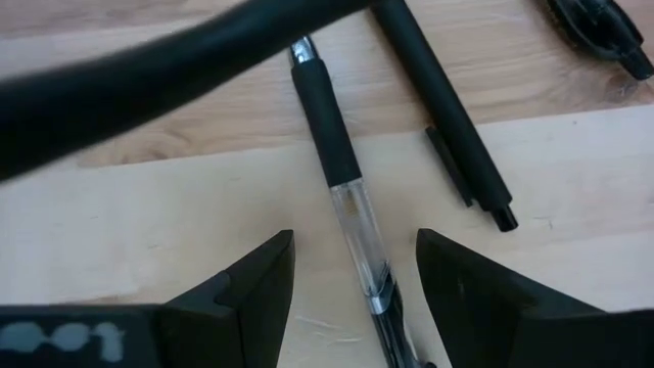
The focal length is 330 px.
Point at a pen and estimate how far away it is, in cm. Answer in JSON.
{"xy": [312, 82], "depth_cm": 10.6}
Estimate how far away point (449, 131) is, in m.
0.107
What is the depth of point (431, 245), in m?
0.093
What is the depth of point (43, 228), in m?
0.114
